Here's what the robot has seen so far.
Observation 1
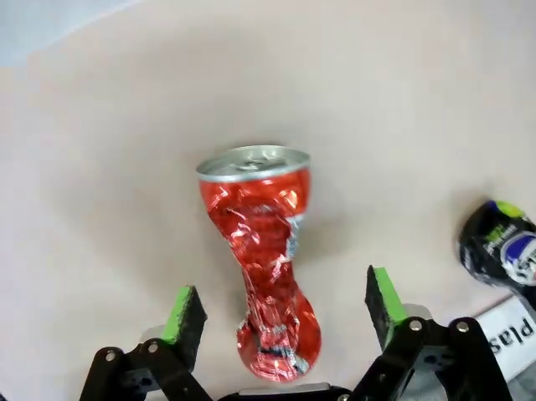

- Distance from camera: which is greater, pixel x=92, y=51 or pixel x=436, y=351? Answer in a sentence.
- Between pixel x=92, y=51 and pixel x=436, y=351, the one lying at greater depth is pixel x=92, y=51.
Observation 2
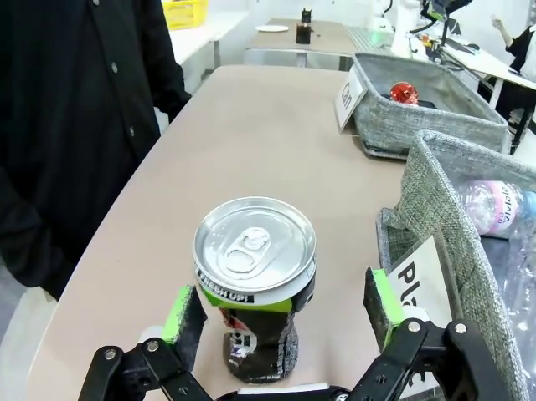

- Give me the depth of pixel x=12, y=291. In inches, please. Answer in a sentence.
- The camera is separated from pixel x=12, y=291 by 42.4 inches.
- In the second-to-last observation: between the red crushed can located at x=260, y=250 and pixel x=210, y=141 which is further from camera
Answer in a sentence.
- Of the red crushed can located at x=260, y=250 and pixel x=210, y=141, the more distant from the viewpoint is pixel x=210, y=141.
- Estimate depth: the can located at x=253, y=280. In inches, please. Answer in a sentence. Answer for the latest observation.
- The z-distance from the camera to the can located at x=253, y=280 is 4.7 inches.
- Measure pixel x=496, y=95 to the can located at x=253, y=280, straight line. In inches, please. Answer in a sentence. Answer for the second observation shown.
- Measured in 3D, the distance from pixel x=496, y=95 to the can located at x=253, y=280 is 77.0 inches.
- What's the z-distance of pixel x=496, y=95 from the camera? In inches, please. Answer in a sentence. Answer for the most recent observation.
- The estimated depth of pixel x=496, y=95 from the camera is 53.2 inches.
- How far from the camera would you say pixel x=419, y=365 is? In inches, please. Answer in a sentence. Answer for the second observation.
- The camera sees pixel x=419, y=365 at a depth of 3.5 inches.
